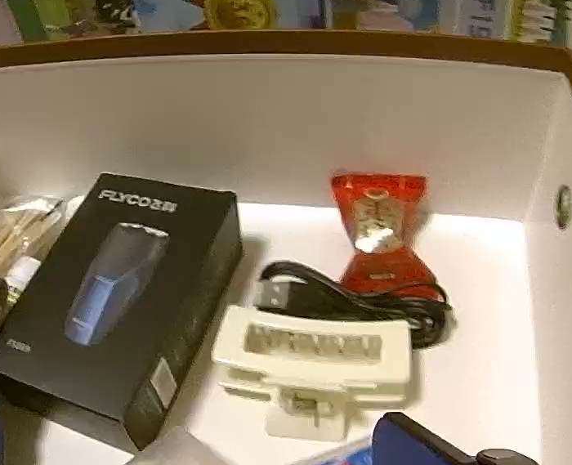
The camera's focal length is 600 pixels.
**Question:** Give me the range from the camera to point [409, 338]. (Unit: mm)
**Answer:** About 286 millimeters.

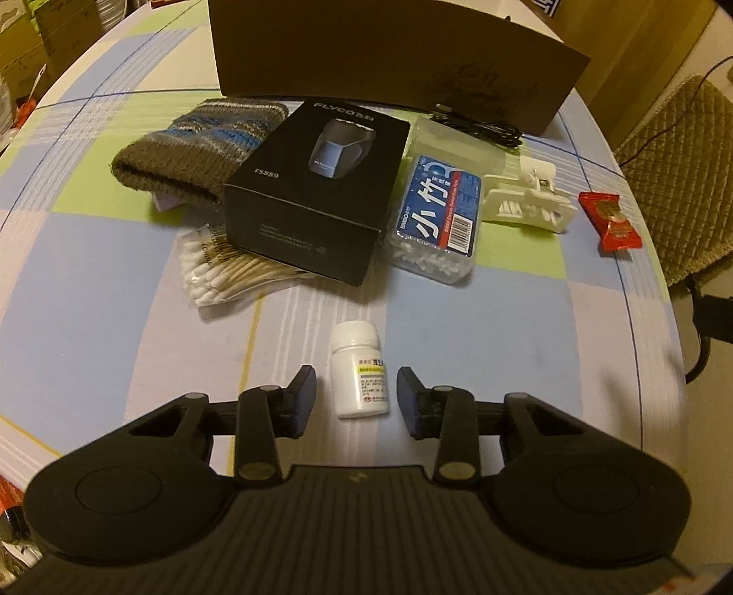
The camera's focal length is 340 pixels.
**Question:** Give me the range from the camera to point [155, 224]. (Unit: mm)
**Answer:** About 201 millimeters.

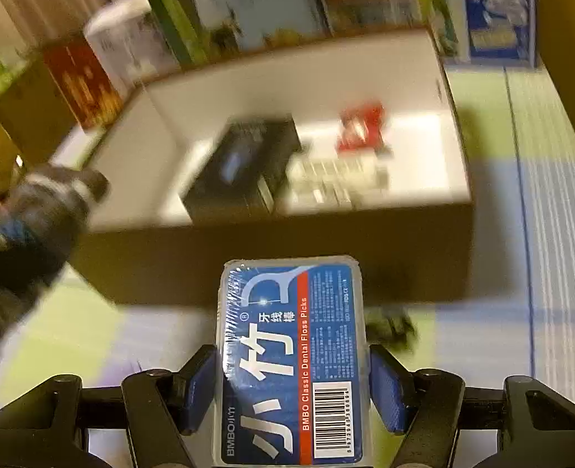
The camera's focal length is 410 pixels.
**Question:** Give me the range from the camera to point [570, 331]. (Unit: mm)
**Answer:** About 254 millimeters.

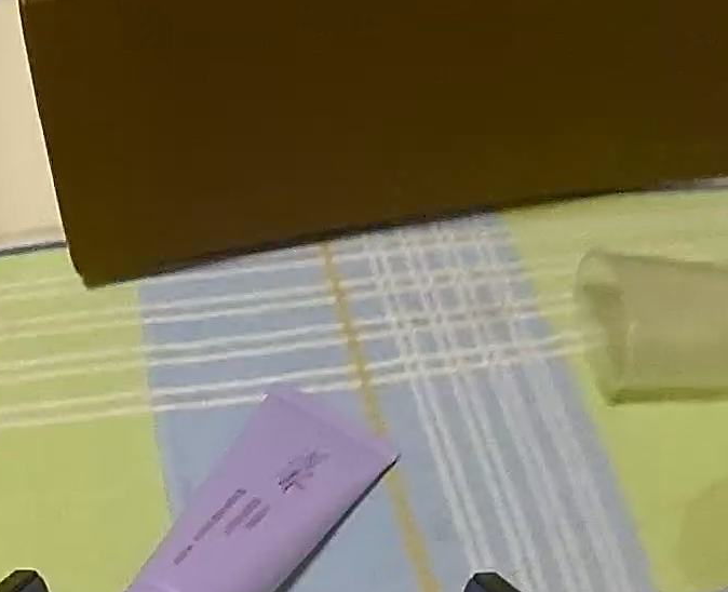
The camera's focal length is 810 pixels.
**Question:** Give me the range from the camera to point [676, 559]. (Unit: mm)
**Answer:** About 246 millimeters.

